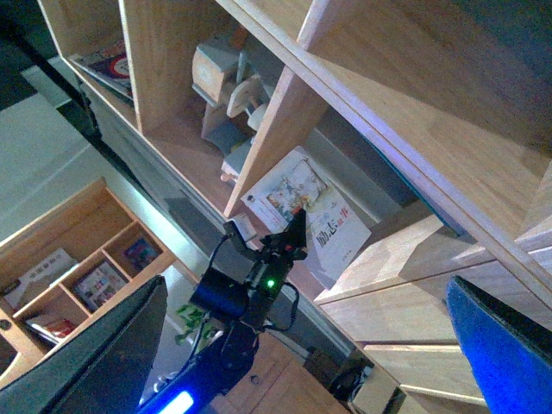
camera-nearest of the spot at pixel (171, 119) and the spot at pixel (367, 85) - the spot at pixel (367, 85)
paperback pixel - (311, 220)
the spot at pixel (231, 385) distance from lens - 42 cm
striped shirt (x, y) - no striped shirt in this image
